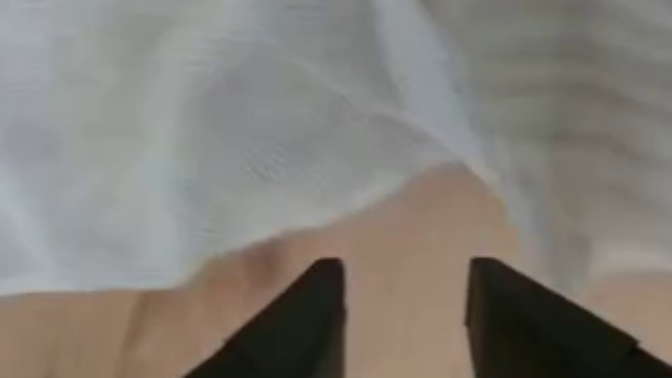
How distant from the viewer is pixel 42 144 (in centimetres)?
17.9

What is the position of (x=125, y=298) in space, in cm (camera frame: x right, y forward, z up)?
(-6.3, 20.0, -3.2)

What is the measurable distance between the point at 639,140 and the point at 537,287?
65 millimetres

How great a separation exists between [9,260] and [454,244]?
0.133 metres

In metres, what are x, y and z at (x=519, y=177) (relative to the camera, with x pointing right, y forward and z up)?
(0.040, 0.150, 0.003)

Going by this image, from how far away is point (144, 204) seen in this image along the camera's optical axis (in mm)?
180

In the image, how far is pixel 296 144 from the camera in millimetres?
160

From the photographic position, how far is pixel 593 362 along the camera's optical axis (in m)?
0.070

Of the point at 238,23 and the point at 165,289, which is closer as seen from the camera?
the point at 238,23

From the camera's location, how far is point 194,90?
0.159 m

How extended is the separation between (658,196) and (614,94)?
26 mm

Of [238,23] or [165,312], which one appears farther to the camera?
[165,312]

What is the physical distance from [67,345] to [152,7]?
0.397 ft

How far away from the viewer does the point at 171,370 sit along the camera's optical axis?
0.688ft

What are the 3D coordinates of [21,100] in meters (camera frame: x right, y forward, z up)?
(-0.082, 0.174, 0.023)

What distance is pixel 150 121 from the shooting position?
16.6cm

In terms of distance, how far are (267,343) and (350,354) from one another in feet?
0.391

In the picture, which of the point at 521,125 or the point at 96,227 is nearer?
the point at 521,125

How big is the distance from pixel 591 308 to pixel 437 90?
6.7cm

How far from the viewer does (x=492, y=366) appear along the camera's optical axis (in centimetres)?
9.1

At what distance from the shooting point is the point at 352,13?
0.459ft
